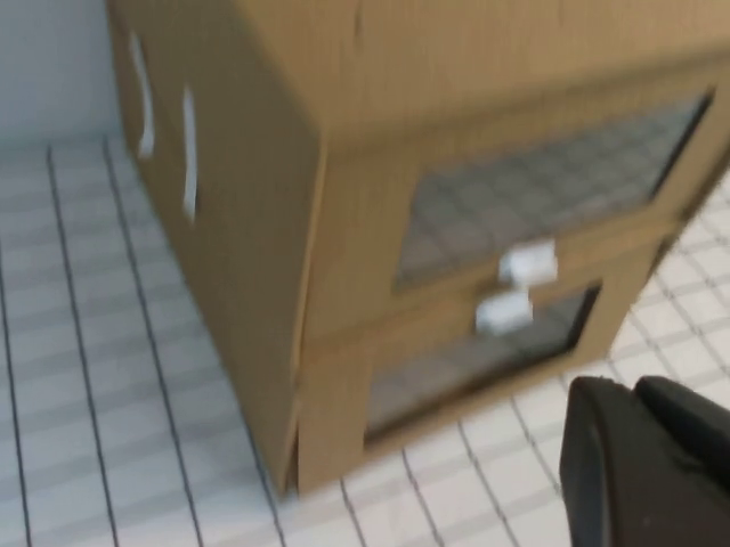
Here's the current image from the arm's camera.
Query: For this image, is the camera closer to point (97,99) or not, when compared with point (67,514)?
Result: no
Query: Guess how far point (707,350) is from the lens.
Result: around 580 mm
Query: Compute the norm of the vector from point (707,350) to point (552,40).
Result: around 388 mm
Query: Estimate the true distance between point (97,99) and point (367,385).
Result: around 370 mm
